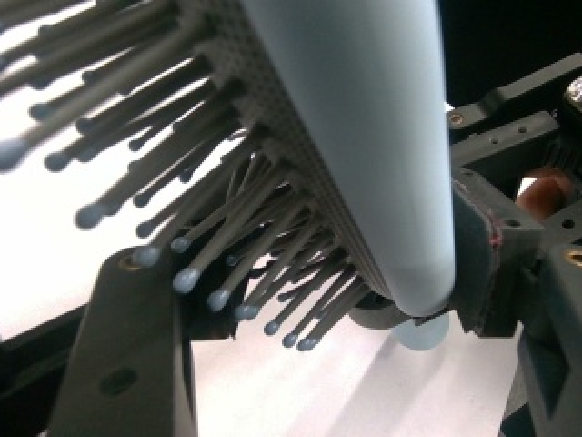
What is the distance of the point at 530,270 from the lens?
8.1cm

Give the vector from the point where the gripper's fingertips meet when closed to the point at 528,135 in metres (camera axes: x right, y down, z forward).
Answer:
(0.068, -0.024, 0.021)

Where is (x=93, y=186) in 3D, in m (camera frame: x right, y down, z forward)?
(-0.105, -0.017, 0.218)

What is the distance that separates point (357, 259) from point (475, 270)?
0.030m

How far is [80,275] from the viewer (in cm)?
18.6

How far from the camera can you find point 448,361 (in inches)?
8.91

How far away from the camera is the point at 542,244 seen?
0.351ft

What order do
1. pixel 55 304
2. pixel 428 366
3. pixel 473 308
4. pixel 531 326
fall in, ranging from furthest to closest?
1. pixel 428 366
2. pixel 55 304
3. pixel 473 308
4. pixel 531 326

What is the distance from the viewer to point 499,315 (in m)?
0.096

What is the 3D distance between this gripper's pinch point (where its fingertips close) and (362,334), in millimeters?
134

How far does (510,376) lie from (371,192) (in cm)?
23.2

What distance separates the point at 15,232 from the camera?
18.8cm

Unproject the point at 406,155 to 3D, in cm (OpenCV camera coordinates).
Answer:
(1.8, -1.0, 6.2)

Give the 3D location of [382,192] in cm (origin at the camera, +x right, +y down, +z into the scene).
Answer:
(1.6, -0.5, 6.7)

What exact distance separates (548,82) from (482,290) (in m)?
0.087

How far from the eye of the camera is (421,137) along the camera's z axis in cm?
6.0

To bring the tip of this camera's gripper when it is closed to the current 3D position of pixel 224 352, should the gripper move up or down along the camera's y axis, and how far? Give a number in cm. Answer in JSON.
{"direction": "down", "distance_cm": 6.7}

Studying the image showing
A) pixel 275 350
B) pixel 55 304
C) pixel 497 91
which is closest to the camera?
pixel 497 91

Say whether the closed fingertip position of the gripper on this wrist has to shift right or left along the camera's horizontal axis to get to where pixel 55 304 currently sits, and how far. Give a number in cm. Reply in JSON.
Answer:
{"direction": "left", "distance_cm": 11.3}

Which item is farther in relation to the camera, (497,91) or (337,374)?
(337,374)

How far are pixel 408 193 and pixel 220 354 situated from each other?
145 millimetres

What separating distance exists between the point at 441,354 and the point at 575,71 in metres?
0.165

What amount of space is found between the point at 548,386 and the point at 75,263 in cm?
18.9

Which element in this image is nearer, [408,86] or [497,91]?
[408,86]

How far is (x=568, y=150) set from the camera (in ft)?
0.420

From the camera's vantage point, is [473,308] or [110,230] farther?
[110,230]

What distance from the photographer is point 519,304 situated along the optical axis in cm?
8.4
